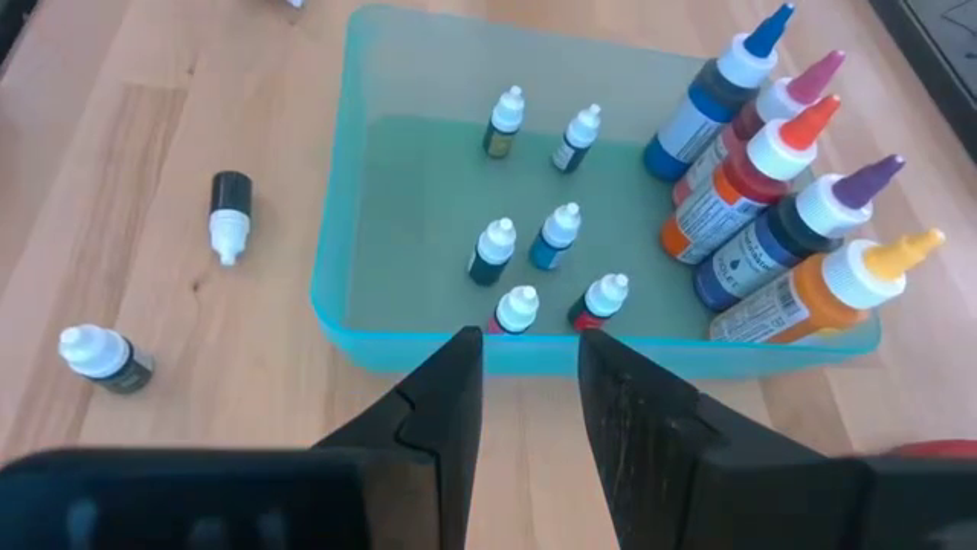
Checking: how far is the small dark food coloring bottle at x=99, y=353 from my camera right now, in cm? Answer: Roughly 18.2 centimeters from the viewpoint.
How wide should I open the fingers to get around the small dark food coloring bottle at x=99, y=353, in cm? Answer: Around 2.0 centimeters across.
